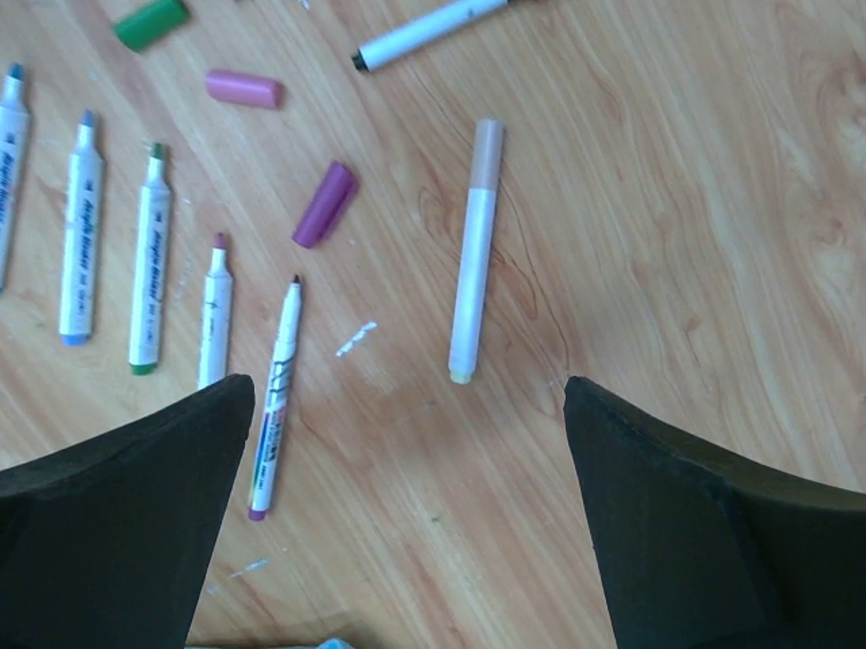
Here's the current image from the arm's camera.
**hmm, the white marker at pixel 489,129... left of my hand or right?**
right

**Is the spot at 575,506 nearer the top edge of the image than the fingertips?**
no

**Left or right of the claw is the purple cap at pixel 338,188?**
left

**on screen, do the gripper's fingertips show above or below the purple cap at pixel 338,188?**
below

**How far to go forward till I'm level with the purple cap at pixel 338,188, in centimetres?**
around 12.0cm

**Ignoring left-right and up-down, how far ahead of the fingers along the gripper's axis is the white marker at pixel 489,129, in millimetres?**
around 134mm

